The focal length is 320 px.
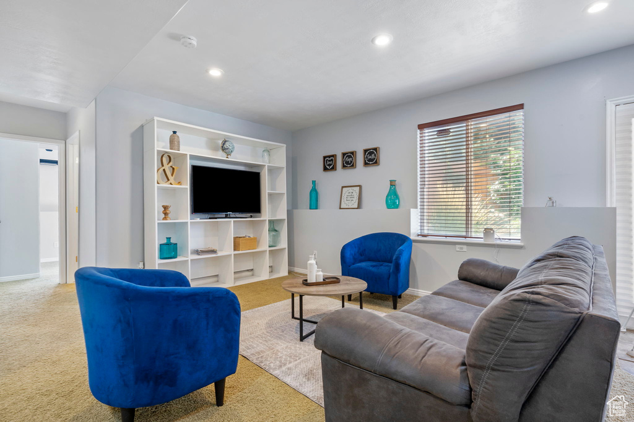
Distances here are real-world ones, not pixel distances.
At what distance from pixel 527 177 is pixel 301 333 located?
2820 mm

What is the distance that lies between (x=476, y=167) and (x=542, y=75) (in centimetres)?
109

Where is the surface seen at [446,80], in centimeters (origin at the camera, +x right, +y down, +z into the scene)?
(145, -146, 354)

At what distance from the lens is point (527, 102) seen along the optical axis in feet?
10.9

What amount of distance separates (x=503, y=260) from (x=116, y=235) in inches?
171

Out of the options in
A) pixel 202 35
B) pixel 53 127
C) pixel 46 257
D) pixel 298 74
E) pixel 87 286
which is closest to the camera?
pixel 87 286

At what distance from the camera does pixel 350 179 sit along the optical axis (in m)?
4.89

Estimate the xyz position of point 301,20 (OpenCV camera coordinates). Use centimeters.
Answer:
(-12, -146, 241)

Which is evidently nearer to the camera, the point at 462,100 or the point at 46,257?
the point at 462,100

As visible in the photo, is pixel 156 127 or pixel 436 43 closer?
pixel 436 43

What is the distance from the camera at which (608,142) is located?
2896 mm

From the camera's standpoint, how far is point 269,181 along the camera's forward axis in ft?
17.6

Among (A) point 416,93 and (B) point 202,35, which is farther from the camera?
(A) point 416,93

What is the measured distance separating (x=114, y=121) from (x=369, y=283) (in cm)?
351

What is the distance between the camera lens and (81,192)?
4164 millimetres

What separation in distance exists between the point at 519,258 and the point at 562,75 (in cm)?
187

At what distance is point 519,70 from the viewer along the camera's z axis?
3283 millimetres

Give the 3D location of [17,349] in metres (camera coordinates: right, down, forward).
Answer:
(-2.37, 1.09, 2.49)

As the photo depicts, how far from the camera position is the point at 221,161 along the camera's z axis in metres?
4.59

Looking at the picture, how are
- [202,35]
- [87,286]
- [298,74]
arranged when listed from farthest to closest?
[298,74]
[202,35]
[87,286]

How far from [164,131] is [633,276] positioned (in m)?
5.24

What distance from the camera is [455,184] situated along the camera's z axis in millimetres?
3885

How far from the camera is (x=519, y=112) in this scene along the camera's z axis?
342cm
